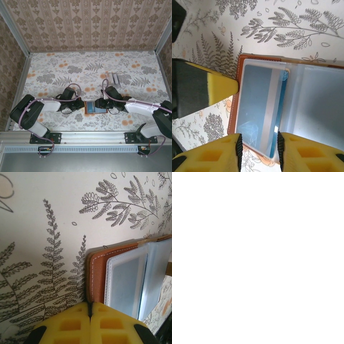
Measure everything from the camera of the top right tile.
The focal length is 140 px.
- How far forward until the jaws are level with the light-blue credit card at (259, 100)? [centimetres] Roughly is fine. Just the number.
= 5
